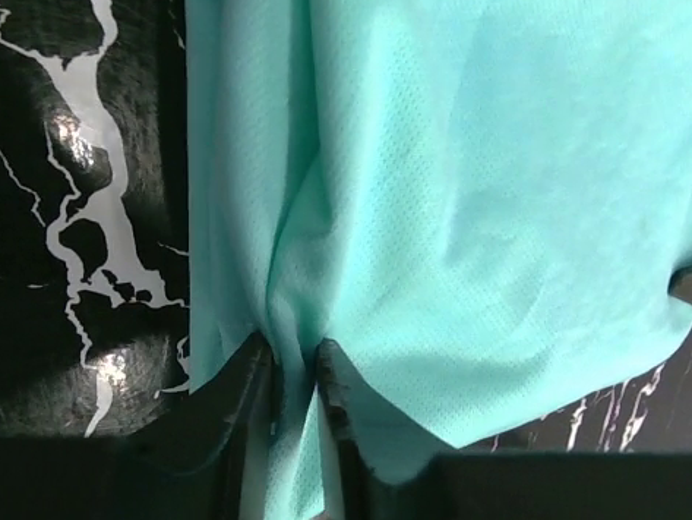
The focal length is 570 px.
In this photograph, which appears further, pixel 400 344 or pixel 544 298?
pixel 544 298

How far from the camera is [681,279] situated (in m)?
0.245

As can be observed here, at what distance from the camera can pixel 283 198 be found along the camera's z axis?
5.18 inches

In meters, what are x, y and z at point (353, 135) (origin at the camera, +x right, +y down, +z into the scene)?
(0.001, -0.028, 0.132)

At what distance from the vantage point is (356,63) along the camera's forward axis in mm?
128

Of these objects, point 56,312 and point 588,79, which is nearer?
point 56,312

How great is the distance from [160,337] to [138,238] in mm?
29

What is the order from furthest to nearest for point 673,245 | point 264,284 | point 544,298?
point 673,245 > point 544,298 > point 264,284

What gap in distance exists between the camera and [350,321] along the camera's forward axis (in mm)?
156

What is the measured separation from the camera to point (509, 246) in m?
0.189

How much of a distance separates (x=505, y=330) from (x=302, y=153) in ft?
0.337

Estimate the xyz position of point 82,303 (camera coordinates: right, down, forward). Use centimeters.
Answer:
(-6.3, 1.0, 13.2)

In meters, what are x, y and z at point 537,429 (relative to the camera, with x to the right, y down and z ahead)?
(0.098, 0.087, 0.296)

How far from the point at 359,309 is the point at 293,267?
3.0 cm

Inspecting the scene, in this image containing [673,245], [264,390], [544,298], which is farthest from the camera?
[673,245]

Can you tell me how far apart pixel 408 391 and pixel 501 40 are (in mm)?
107

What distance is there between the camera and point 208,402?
0.094m

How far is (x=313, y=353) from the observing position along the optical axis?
140 millimetres

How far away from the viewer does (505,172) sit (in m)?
0.181

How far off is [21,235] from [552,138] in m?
0.157

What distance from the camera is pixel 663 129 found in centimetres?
22.0

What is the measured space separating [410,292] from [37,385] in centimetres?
10.1

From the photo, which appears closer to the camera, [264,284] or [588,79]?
[264,284]
